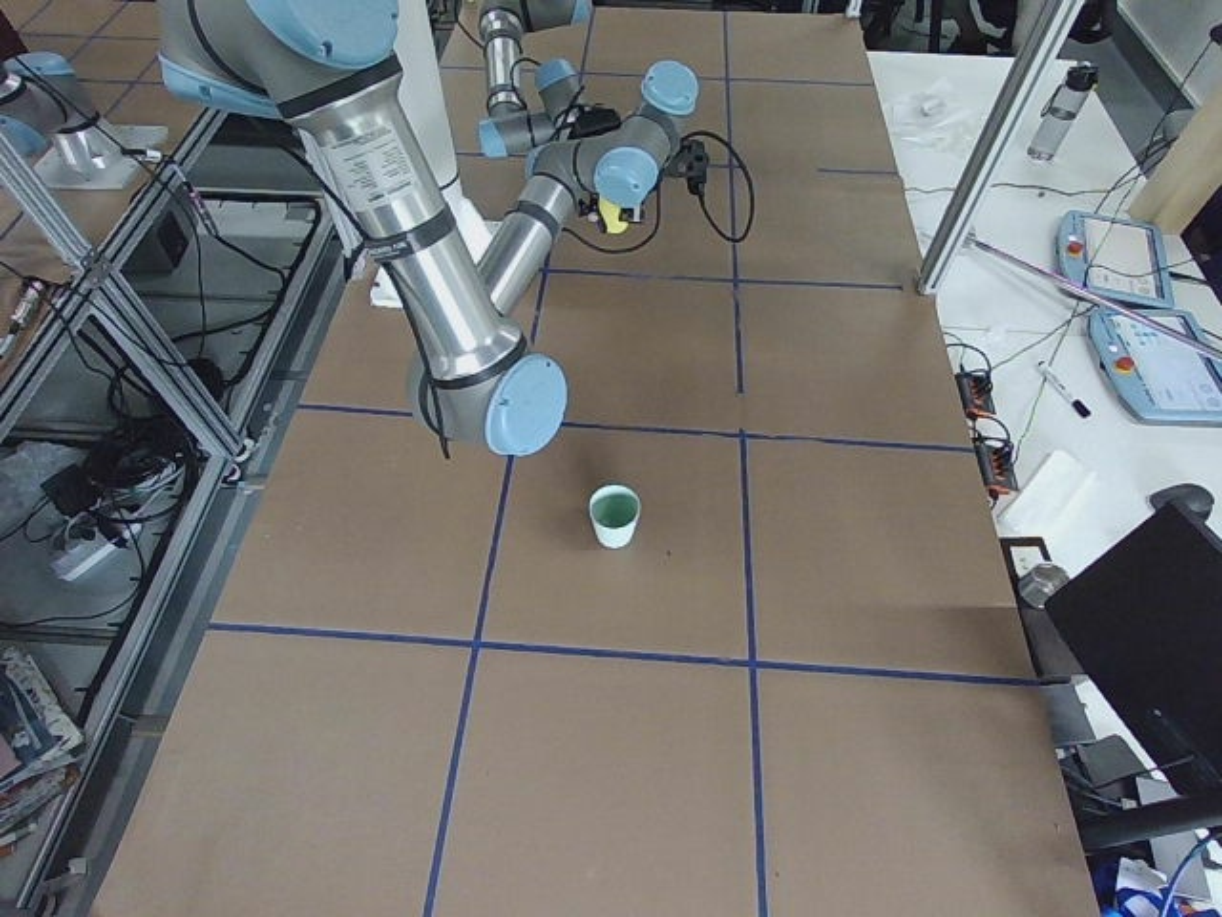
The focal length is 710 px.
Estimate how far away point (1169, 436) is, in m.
1.366
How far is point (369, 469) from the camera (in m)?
1.200
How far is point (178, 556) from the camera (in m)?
1.917
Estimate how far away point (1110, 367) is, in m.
1.431
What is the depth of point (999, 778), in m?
0.921
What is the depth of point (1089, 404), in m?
1.410
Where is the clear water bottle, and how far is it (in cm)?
(1066, 102), 181.0 cm
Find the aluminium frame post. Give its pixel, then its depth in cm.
(1049, 33), 101.6 cm
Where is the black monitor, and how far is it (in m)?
(1138, 627), 0.841 m
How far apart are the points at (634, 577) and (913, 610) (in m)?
0.419
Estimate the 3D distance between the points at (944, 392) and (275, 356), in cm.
204.4
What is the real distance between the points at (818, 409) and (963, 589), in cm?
38.3
